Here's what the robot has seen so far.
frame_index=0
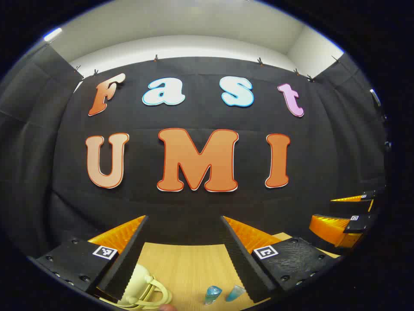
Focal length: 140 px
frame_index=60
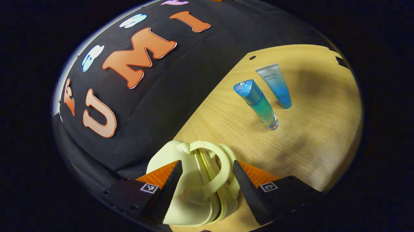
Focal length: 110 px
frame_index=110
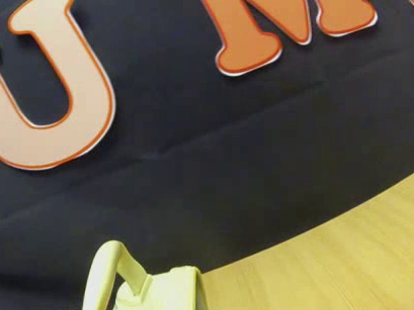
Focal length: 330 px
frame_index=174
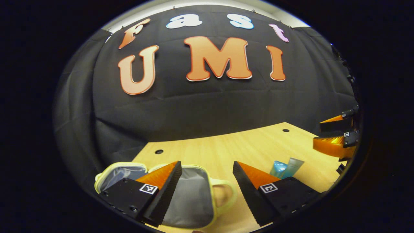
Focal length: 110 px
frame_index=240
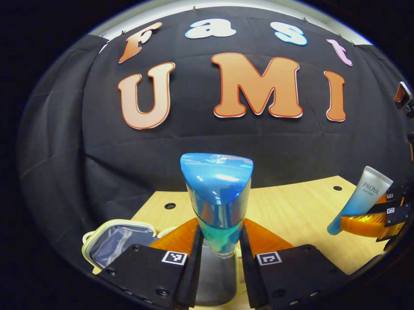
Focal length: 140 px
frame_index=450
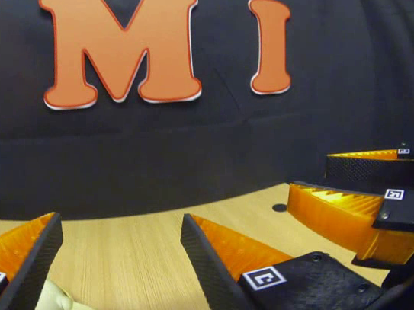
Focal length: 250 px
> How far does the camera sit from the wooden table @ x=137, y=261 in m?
0.565 m
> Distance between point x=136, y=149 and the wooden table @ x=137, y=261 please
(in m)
0.339 m
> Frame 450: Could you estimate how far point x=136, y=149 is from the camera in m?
0.623 m
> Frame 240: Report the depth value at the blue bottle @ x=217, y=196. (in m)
0.073 m
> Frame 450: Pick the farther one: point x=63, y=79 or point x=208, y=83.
Point x=208, y=83
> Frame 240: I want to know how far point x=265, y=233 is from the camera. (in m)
0.093 m
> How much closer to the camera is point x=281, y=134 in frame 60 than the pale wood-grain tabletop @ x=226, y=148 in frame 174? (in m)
0.343 m
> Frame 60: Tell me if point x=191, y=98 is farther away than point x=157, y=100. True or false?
True
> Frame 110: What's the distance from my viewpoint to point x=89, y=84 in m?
0.532 m
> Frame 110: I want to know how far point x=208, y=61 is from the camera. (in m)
0.563 m
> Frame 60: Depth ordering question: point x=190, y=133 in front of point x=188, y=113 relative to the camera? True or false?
True
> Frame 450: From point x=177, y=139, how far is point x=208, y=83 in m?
0.193 m
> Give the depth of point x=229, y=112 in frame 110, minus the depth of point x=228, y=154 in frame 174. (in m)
0.097 m
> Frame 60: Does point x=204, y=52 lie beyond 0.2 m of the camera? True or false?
True
